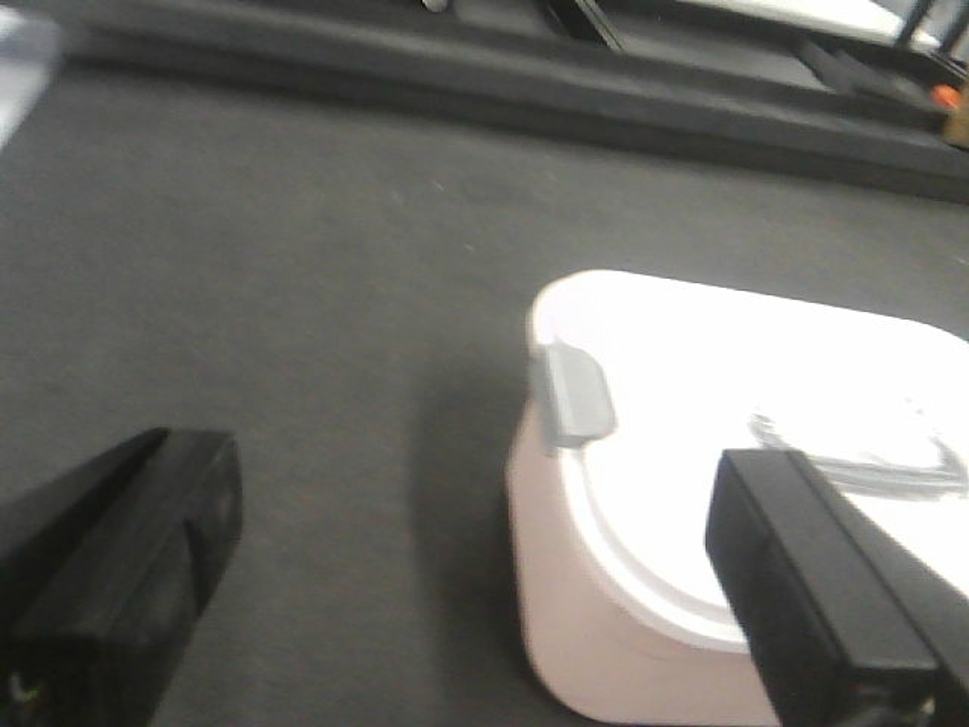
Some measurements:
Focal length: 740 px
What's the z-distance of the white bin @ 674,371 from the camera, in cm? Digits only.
39.7

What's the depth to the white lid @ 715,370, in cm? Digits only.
40.4

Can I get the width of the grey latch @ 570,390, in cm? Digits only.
3.6

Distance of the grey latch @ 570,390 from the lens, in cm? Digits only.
35.7

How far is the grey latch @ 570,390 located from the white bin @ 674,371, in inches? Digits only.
2.9

